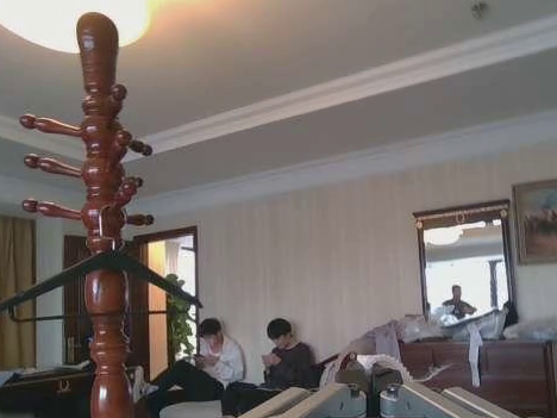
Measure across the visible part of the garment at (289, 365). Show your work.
Physical span ≈ 36.9 cm
Edges: (272, 366), (315, 364)
Span in the image = √((315 − 272)² + (366 − 364)²) = 43 px
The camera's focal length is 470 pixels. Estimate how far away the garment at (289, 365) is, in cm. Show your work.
Distance from the camera = focal length × physical span ÷ span in the image = 470 × 36.9 ÷ 43 = 403.3 cm
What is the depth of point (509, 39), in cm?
262.3
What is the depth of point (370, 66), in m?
2.922
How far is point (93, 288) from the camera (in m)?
0.906
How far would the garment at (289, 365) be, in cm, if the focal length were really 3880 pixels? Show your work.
Distance from the camera = focal length × physical span ÷ span in the image = 3880 × 36.9 ÷ 43 = 3329.6 cm
